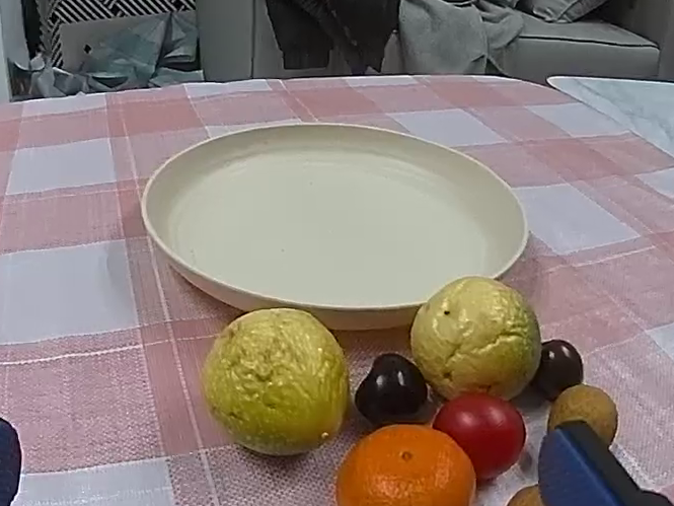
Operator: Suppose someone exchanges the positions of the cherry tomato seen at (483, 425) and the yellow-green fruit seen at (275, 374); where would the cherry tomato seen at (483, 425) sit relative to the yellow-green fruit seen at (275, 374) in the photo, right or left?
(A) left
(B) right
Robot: A
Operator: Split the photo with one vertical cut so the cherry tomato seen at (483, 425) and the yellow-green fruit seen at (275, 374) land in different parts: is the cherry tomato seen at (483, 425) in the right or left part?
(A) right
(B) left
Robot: A
